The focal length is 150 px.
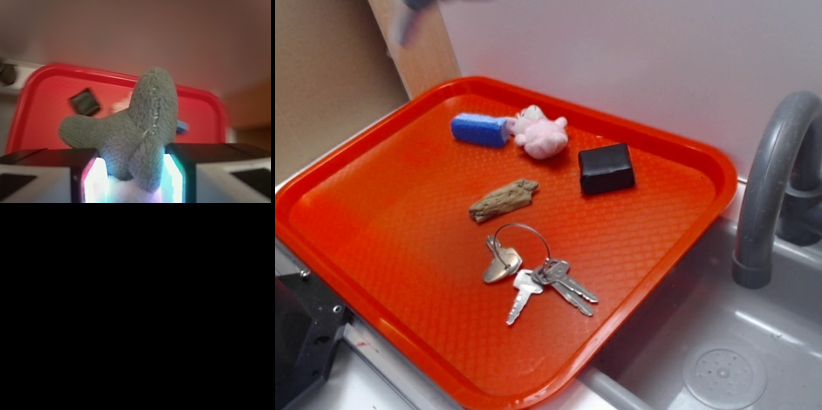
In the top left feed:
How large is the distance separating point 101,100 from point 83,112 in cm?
4.6

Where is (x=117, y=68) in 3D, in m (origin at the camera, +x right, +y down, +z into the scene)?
(-0.036, -0.066, 0.297)

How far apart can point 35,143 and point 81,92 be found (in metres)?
0.120

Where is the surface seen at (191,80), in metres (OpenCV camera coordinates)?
(0.121, -0.045, 0.321)

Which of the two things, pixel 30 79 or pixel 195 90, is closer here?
pixel 30 79

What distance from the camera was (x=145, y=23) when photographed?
204 millimetres

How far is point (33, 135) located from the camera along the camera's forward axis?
0.241 meters

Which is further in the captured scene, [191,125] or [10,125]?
[191,125]

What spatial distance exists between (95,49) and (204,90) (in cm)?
26.1

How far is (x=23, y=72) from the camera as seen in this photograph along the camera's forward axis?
270 mm

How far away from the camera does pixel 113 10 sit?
190 millimetres

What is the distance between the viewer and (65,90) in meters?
0.273

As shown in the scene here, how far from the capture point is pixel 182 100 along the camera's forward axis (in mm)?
337

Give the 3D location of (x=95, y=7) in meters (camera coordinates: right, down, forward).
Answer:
(-0.051, -0.122, 0.186)

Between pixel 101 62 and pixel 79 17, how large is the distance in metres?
0.096

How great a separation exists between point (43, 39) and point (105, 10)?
0.411 ft

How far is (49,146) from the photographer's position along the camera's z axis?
0.243 metres

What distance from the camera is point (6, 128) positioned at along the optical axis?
0.249m

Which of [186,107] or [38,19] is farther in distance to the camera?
[186,107]

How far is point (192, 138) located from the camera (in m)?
0.320

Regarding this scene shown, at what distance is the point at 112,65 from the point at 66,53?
0.087 m
